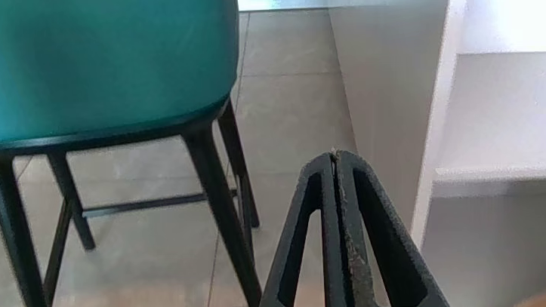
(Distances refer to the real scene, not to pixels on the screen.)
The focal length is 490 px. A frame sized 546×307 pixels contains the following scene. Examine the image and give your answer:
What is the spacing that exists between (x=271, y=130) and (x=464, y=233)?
2.463 ft

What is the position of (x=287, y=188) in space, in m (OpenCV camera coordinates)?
(0.040, 0.098, 1.311)

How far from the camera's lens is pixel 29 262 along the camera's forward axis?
726 millimetres

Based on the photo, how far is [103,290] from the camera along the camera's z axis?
107.8cm

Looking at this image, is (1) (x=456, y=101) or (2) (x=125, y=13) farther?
(1) (x=456, y=101)

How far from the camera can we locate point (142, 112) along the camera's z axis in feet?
1.826

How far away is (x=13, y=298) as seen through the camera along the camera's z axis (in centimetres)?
107.5

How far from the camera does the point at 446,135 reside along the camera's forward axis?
655 millimetres

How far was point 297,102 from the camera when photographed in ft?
5.531

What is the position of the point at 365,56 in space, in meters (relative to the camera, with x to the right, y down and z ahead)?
(0.204, -0.211, 1.067)

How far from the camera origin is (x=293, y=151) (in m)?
1.453

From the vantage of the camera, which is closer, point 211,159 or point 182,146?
point 211,159

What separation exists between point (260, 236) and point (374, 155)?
1.179 feet

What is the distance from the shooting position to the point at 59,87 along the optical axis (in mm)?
514

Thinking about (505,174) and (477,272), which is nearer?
(505,174)

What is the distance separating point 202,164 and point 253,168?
73.0 cm

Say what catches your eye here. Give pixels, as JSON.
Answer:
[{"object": "shelf panel", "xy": [391, 97]}]

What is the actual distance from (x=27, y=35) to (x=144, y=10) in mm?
110
